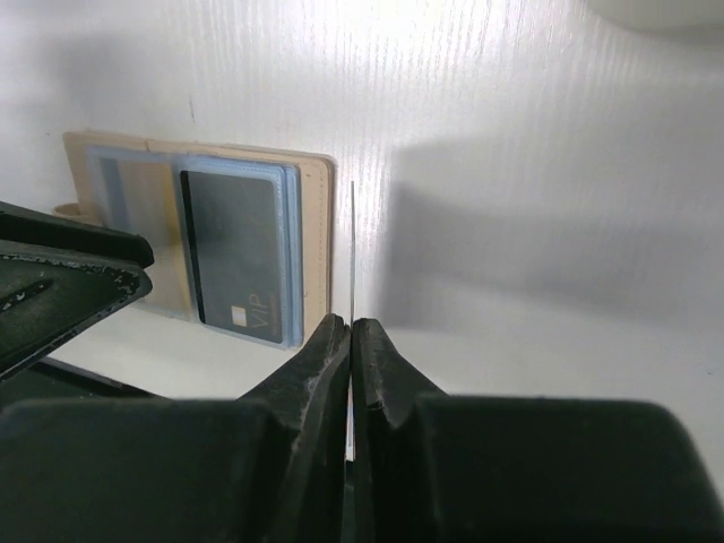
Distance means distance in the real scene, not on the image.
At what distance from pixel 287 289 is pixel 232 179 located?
2.35 inches

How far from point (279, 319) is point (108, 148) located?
131mm

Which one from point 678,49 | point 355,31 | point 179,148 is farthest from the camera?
point 179,148

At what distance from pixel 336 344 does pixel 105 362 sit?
0.270 m

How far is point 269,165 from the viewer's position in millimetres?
204

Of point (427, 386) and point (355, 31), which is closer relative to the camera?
point (427, 386)

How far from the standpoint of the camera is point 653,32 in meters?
0.139

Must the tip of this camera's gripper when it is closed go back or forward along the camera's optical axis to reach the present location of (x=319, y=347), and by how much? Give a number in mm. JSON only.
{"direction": "back", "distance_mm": 41}

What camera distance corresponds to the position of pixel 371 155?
187 millimetres

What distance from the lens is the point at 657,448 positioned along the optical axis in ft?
0.104

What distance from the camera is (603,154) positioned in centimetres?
15.6

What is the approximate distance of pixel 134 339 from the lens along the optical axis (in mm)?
290

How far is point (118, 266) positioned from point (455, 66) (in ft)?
0.513

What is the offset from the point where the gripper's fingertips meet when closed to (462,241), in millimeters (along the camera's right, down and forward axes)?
(46, -30, 37)

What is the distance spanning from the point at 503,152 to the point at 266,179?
0.348 feet

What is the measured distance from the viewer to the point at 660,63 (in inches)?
5.55

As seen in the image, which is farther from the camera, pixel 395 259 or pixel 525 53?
pixel 395 259

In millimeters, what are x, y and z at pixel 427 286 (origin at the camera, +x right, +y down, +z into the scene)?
(31, 8, 200)

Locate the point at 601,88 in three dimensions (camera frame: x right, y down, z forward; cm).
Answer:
(8.2, -6.1, 14.9)

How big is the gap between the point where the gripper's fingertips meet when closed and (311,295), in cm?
7.9

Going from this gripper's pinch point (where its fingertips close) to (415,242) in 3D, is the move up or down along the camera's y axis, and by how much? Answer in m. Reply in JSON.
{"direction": "up", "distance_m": 0.030}

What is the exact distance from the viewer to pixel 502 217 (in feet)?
0.580

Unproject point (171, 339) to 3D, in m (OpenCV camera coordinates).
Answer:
(-0.117, 0.045, 0.276)

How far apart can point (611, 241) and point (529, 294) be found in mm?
37

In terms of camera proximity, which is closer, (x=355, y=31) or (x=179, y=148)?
(x=355, y=31)

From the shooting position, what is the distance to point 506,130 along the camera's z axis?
16.5cm

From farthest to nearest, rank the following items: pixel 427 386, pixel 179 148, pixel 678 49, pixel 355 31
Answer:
pixel 179 148 → pixel 355 31 → pixel 678 49 → pixel 427 386
